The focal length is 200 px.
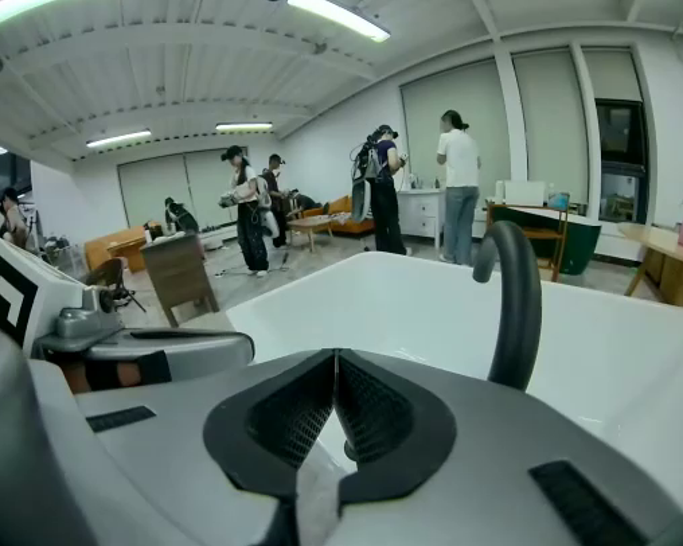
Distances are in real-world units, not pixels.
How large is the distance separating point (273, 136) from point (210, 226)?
2836 mm

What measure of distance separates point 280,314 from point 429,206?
233.7 cm

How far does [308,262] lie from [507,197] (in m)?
2.261

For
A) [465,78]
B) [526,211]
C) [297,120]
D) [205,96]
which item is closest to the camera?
[526,211]

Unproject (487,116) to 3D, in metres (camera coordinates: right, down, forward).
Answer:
(1.876, -1.930, 1.795)

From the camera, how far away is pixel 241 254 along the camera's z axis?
338.0 cm

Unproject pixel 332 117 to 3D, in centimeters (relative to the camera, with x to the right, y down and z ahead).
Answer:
(-18.2, -310.2, 339.5)

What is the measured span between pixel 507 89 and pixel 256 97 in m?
3.880

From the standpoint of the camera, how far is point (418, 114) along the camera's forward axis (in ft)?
7.897

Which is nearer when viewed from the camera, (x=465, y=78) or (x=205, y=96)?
(x=465, y=78)

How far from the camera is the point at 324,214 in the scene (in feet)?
13.637

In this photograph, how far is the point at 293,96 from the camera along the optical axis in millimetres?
2901

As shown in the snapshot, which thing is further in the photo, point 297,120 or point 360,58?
point 297,120

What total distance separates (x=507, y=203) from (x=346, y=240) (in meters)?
2.416

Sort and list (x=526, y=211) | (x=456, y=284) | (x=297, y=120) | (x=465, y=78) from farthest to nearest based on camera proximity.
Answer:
(x=297, y=120)
(x=465, y=78)
(x=526, y=211)
(x=456, y=284)

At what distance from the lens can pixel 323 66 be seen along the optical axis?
6.852 ft

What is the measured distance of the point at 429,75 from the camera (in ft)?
6.575

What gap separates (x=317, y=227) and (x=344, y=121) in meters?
2.311

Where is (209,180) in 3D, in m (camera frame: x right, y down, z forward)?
(-3.154, -2.100, 4.010)

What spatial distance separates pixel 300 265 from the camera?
8.477ft

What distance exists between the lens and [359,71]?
82.47 inches

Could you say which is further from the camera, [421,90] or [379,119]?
[379,119]

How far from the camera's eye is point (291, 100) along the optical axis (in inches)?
120.08
